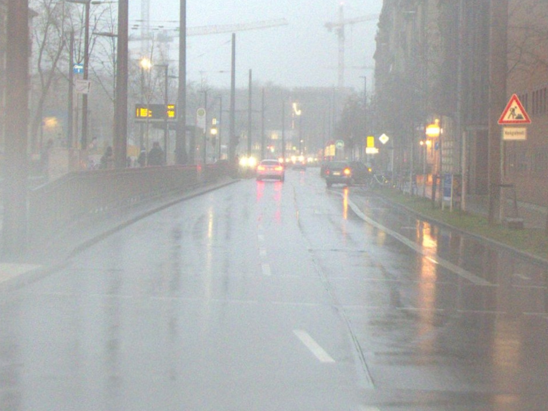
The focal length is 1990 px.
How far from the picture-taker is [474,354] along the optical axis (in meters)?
49.4

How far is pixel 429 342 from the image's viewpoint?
49458mm

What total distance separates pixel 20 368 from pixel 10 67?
2.65m

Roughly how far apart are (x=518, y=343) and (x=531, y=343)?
314 millimetres

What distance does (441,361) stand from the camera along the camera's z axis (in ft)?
162

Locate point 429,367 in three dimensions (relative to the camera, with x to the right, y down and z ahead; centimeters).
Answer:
(384, 398, 4935)

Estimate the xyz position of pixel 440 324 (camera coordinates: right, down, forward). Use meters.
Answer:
(4.12, 2.90, 49.36)

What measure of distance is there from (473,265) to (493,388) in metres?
3.04

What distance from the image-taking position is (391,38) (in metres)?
49.4

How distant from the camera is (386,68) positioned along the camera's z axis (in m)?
49.5

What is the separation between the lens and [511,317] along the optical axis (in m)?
49.4

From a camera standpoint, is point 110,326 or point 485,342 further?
point 485,342

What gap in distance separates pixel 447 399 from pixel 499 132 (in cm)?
664

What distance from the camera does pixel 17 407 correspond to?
1769 cm

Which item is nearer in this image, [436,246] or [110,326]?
[110,326]

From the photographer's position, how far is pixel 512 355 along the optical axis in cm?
4930

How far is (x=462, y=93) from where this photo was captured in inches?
1941

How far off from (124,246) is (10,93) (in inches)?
66.8

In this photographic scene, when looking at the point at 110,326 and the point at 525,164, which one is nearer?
the point at 110,326

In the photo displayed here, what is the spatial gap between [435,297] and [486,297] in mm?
1258

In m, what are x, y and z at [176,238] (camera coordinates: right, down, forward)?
(-0.87, 0.30, 17.84)
